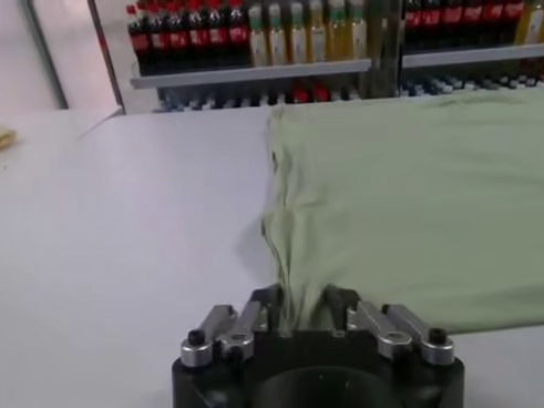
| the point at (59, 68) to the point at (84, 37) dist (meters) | 0.23 |
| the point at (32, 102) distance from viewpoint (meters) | 1.85 |
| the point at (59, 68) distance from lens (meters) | 1.92 |
